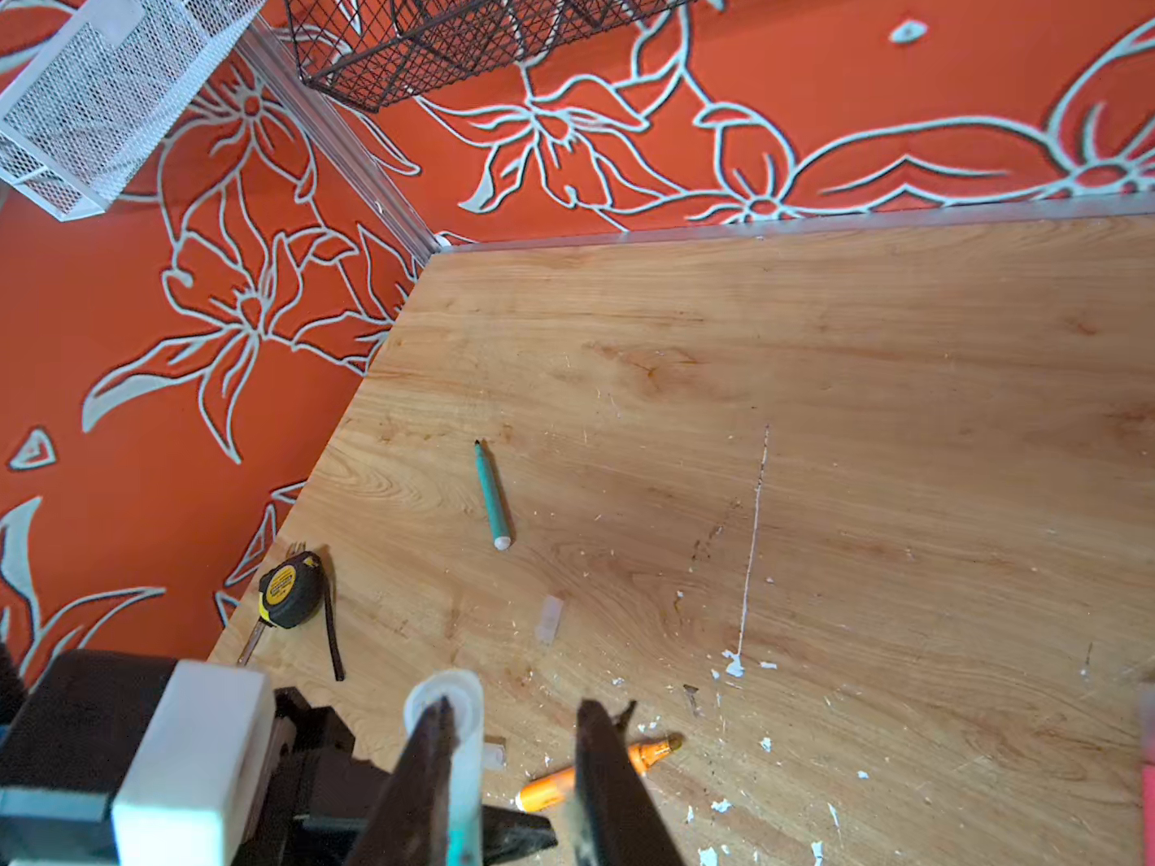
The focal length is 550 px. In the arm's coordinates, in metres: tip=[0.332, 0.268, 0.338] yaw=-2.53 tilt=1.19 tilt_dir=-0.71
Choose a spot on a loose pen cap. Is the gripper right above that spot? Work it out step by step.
Loose pen cap: pixel (548, 619)
Spot straight below the gripper: (805, 821)
Error right in the picture ~ -0.154 m
Error up in the picture ~ 0.135 m
Picture right, in the arm's axes = (cos(yaw), sin(yaw)) = (cos(-2.53), sin(-2.53)) = (-0.819, -0.574)
Picture up, in the arm's axes = (-sin(yaw), cos(yaw)) = (0.574, -0.819)
Move = error right * picture right + error up * picture up = -0.154 * (-0.819, -0.574) + 0.135 * (0.574, -0.819) = (0.204, -0.022) m
Goal = tip + move = (0.332, 0.268) + (0.204, -0.022) = (0.536, 0.246) m
Length of the move = sqrt(0.204**2 + (-0.022)**2) = 0.205 m
Lined up (within 0.02 m)? 0.205 >= 0.02, so no
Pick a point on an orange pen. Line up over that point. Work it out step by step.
Orange pen: pixel (549, 789)
Spot straight below the gripper: (805, 821)
Error right in the picture ~ -0.158 m
Error up in the picture ~ 0.023 m
Picture right, in the arm's axes = (cos(yaw), sin(yaw)) = (cos(-2.53), sin(-2.53)) = (-0.819, -0.574)
Picture up, in the arm's axes = (-sin(yaw), cos(yaw)) = (0.574, -0.819)
Move = error right * picture right + error up * picture up = -0.158 * (-0.819, -0.574) + 0.023 * (0.574, -0.819) = (0.143, 0.072) m
Goal = tip + move = (0.332, 0.268) + (0.143, 0.072) = (0.475, 0.340) m
Length of the move = sqrt(0.143**2 + 0.072**2) = 0.160 m
Already lined up (within 0.02 m)? 0.160 >= 0.02, so no
